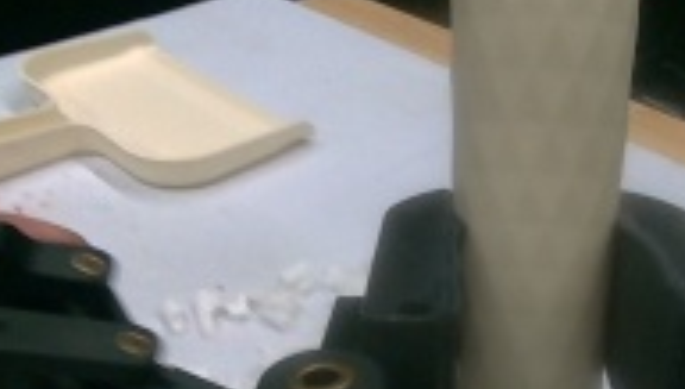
Give the pixel coordinates of the textured shaft. Write "unknown" for anything that's not in the picture.
=> column 554, row 165
Camera-to-surface at column 233, row 372 range? [inches] Answer in a sentence.
=> I'd estimate 12.6 inches.
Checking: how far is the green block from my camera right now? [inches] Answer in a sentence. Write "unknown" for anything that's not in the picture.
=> unknown
Which is the more faraway one, the surface at column 529, row 151 or the surface at column 58, row 190? Tell me briefly.
=> the surface at column 58, row 190
